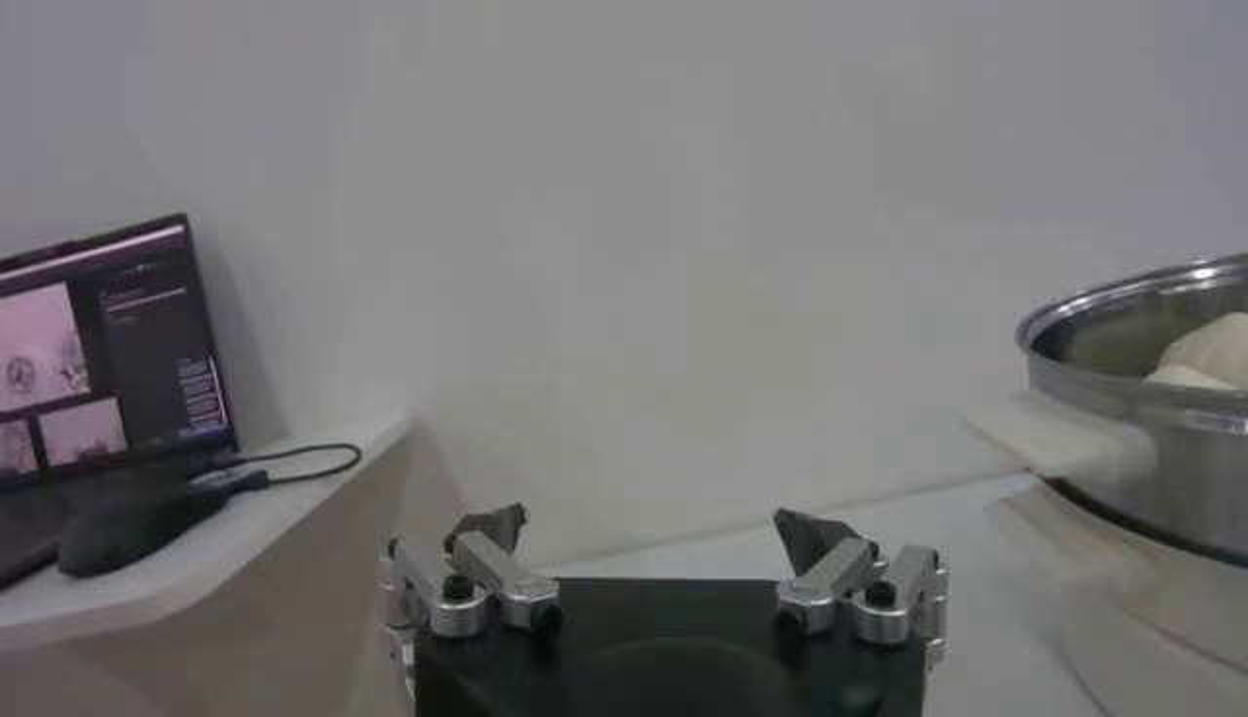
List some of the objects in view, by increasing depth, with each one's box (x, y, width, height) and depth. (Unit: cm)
1. white steamer pot: [969, 255, 279, 462]; 29.0 cm
2. black computer mouse: [58, 472, 209, 105]; 40.8 cm
3. black laptop: [0, 214, 236, 372]; 64.8 cm

